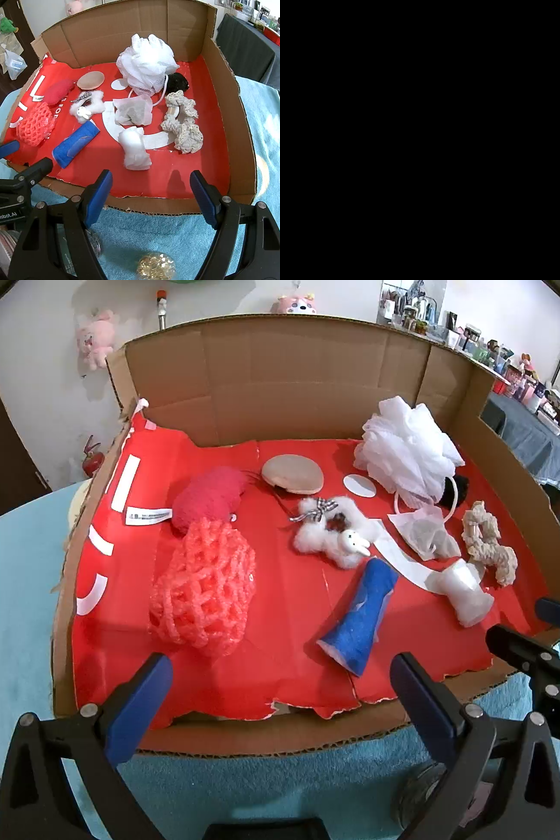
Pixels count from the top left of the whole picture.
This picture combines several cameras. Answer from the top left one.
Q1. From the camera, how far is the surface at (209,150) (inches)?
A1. Roughly 5.8 in.

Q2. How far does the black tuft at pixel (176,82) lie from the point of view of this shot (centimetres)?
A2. The black tuft at pixel (176,82) sits about 16.7 cm away.

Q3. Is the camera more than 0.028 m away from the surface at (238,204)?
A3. yep

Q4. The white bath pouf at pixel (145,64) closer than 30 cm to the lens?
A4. yep

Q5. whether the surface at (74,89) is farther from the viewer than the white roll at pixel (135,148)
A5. yep

